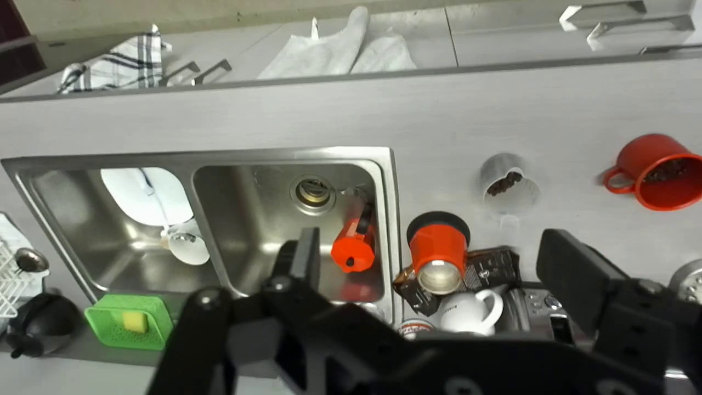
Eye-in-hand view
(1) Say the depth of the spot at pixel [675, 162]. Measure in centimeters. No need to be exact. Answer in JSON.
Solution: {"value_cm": 60}
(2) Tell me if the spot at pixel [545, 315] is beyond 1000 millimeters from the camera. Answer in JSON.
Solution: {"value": false}
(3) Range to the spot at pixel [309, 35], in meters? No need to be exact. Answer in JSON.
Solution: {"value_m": 1.23}
